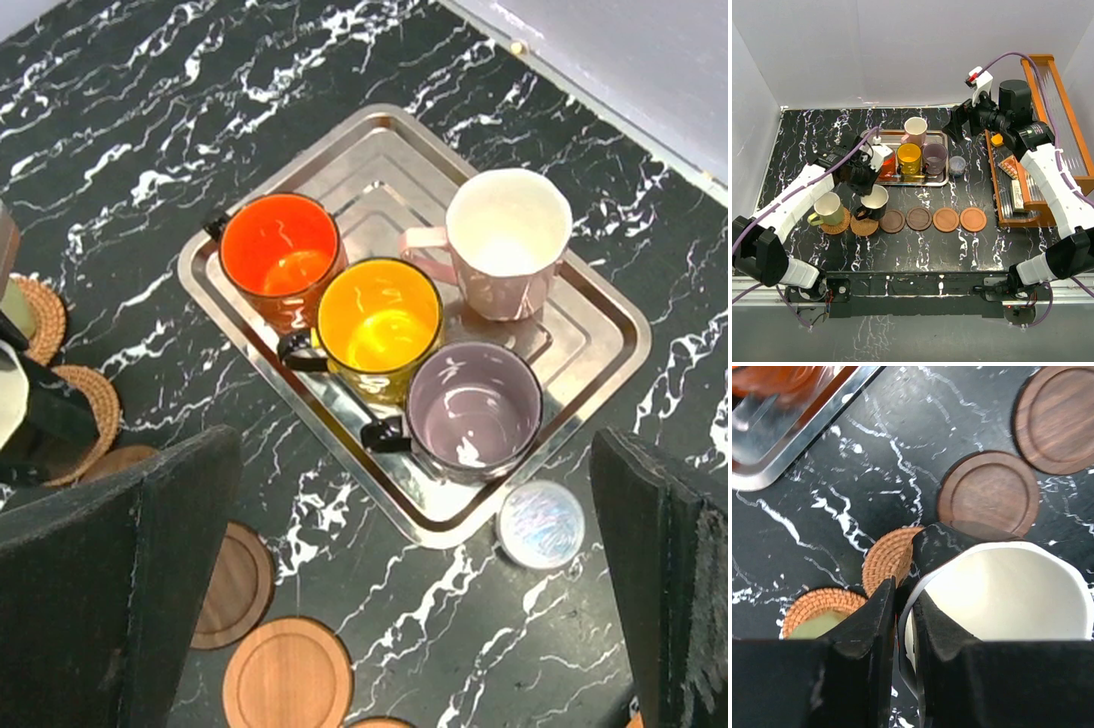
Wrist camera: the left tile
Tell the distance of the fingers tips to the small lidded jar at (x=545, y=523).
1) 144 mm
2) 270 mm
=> 2
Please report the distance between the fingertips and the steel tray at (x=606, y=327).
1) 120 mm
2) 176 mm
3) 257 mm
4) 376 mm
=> 4
